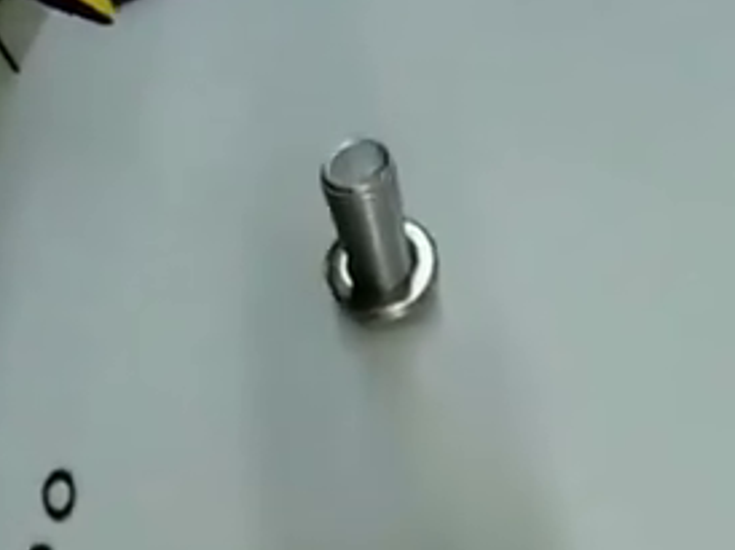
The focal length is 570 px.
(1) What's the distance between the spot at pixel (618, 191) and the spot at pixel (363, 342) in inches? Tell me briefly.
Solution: About 5 inches apart.
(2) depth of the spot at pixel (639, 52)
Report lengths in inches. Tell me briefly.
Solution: Somewhere near 10 inches.
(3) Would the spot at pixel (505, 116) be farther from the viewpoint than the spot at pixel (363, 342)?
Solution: Yes.
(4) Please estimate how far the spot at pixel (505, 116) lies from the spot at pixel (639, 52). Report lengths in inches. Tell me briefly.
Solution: Roughly 4 inches in a straight line.
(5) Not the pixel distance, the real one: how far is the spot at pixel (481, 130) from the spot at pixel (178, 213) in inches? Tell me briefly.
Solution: Close to 5 inches.
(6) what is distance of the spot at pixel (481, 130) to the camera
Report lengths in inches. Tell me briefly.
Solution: Roughly 9 inches from the viewpoint.
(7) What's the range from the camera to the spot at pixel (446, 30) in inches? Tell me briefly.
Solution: Maybe 11 inches.
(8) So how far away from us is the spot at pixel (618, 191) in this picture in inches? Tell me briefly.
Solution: Approximately 8 inches.
